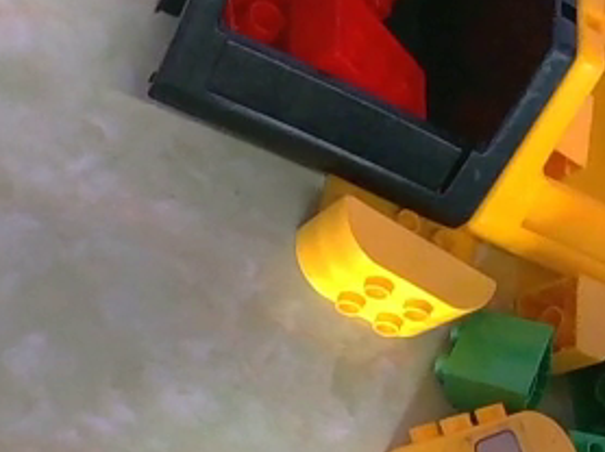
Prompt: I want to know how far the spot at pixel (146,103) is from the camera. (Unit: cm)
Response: 29.5

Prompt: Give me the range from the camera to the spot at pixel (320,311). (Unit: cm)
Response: 29.9

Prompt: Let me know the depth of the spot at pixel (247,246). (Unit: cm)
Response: 29.4

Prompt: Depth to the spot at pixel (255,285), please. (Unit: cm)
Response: 28.9

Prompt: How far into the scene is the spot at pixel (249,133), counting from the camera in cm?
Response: 28.0

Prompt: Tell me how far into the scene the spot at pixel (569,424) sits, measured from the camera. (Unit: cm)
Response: 33.9

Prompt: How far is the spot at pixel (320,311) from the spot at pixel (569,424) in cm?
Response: 11.4

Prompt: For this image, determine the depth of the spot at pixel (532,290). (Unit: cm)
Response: 33.6

